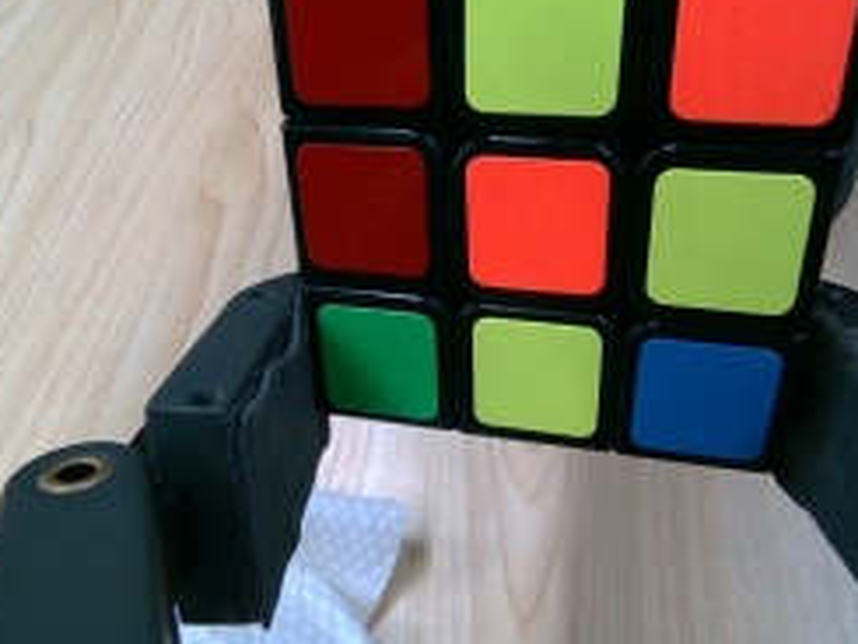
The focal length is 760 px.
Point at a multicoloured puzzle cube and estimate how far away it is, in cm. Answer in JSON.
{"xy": [576, 82], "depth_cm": 7.3}
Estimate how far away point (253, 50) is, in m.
0.352
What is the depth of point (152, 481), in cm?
7.0
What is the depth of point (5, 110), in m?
0.341
